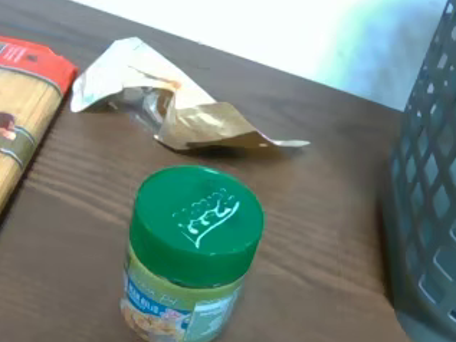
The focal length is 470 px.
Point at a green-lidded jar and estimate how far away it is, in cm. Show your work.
Pixel: (197, 213)
Edge pixels: (130, 238), (243, 276)
Size in pixels = sqrt((243 - 130)^2 + (276 - 238)^2) = 119 px
Physical size: about 5.8 cm
Distance = focal length * physical size / size in pixels = 470 * 5.8 / 119 = 22.9 cm
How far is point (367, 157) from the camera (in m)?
0.49
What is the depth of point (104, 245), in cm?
30.9
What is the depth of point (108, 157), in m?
0.38
